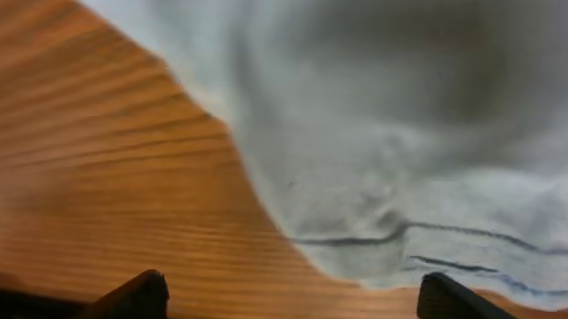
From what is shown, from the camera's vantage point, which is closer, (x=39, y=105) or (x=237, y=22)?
(x=237, y=22)

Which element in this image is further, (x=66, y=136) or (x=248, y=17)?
(x=66, y=136)

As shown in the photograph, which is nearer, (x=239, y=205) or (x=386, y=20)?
(x=386, y=20)

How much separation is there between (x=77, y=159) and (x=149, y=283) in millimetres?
118

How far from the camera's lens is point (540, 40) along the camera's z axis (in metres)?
0.091

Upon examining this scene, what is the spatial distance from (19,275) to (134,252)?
0.137m

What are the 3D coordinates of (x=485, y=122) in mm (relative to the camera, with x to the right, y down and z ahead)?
(65, -12, 105)

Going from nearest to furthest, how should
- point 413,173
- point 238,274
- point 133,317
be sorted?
1. point 133,317
2. point 413,173
3. point 238,274

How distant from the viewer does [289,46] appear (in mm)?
113

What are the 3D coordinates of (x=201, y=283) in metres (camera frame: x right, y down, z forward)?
(-0.048, 0.073, 0.193)

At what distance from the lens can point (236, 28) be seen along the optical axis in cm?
11.6

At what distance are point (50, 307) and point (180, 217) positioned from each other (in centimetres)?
17.9

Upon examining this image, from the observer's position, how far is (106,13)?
12.8cm

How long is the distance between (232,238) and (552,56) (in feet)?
0.475

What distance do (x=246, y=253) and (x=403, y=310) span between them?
8.1 cm

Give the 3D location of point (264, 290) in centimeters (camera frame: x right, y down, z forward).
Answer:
(-1.1, 7.2, 17.9)

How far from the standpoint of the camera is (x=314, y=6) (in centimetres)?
10.5

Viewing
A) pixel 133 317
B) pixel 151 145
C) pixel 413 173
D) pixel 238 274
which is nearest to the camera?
pixel 133 317

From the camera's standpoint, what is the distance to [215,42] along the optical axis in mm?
120

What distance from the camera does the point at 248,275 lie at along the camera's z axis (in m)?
0.177

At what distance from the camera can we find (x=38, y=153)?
0.181 metres

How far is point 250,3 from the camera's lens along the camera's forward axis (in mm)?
110
